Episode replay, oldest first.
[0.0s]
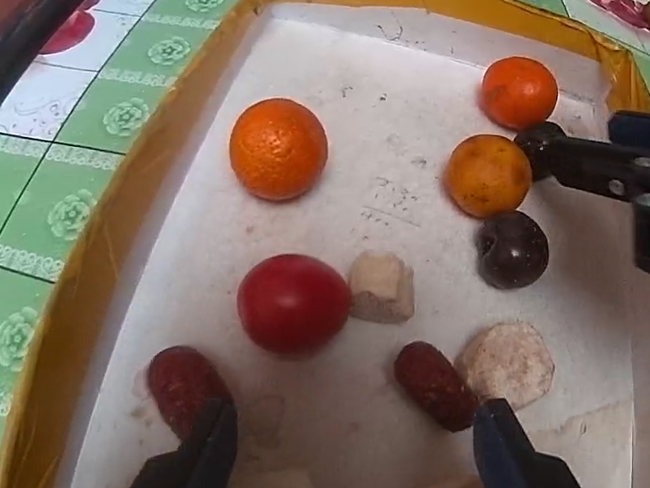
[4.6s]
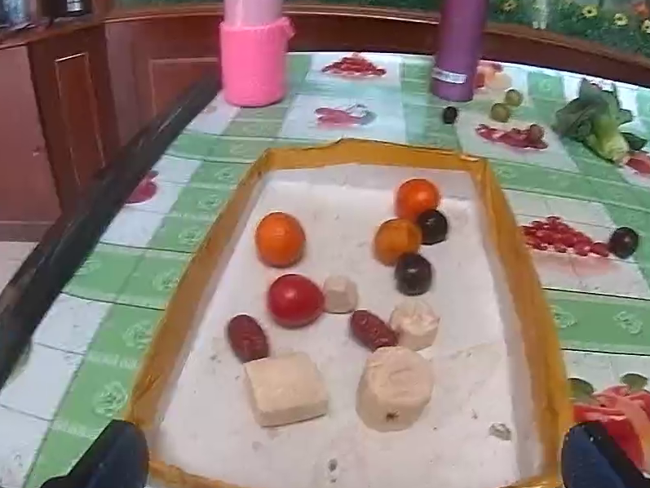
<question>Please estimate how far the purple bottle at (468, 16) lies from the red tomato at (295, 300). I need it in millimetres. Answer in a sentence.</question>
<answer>That's roughly 475 millimeters.</answer>
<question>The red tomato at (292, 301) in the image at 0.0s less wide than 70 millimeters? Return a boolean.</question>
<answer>true</answer>
